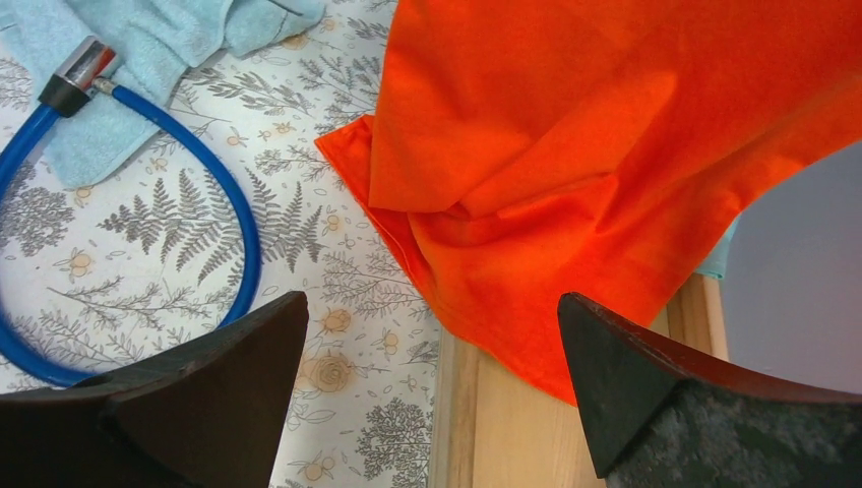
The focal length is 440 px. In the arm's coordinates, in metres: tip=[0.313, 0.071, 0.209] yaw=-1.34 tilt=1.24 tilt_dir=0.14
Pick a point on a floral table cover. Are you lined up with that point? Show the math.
Floral table cover: pixel (121, 263)
Where the gripper would land if it went straight down: (366, 362)
Offset right in the image ≈ -0.179 m
Offset up in the image ≈ 0.064 m
Image right, in the arm's axes = (cos(yaw), sin(yaw)) = (cos(-1.34), sin(-1.34)) = (0.229, -0.973)
Image up, in the arm's axes = (-sin(yaw), cos(yaw)) = (0.973, 0.229)
Move = offset right × image right + offset up × image up = -0.179 × (0.229, -0.973) + 0.064 × (0.973, 0.229) = (0.021, 0.189) m
Goal = tip + move = (0.313, 0.071) + (0.021, 0.189) = (0.334, 0.260) m
Distance to move = √(0.021² + 0.189²) = 0.190 m
Lined up (within 0.02 m)? 0.190 ≥ 0.02, so no
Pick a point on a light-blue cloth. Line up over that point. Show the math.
Light-blue cloth: pixel (163, 35)
Where the gripper would land if it went straight down: (366, 362)
Offset right in the image ≈ -0.175 m
Offset up in the image ≈ 0.236 m
Image right, in the arm's axes = (cos(yaw), sin(yaw)) = (cos(-1.34), sin(-1.34)) = (0.229, -0.973)
Image up, in the arm's axes = (-sin(yaw), cos(yaw)) = (0.973, 0.229)
Move = offset right × image right + offset up × image up = -0.175 × (0.229, -0.973) + 0.236 × (0.973, 0.229) = (0.190, 0.224) m
Goal = tip + move = (0.313, 0.071) + (0.190, 0.224) = (0.503, 0.295) m
Distance to move = √(0.190² + 0.224²) = 0.294 m
Lined up to begin with (within 0.02 m)? 0.294 ≥ 0.02, so no
